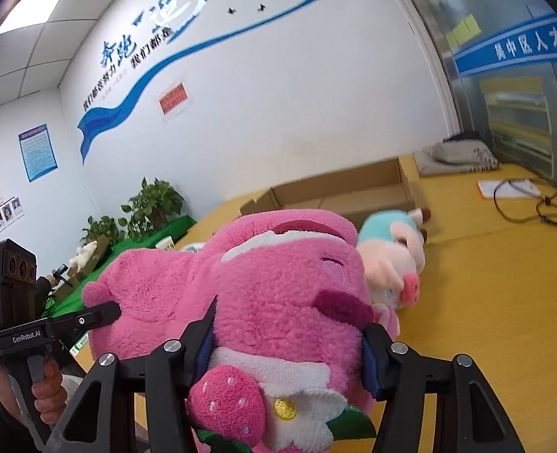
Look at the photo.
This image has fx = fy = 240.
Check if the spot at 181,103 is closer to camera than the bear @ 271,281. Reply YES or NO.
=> NO.
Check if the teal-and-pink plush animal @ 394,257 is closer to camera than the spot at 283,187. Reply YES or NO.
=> YES.
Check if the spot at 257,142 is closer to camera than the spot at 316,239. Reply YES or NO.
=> NO.
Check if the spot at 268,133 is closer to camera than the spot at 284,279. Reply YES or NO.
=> NO.
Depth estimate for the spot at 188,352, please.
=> 71 mm.
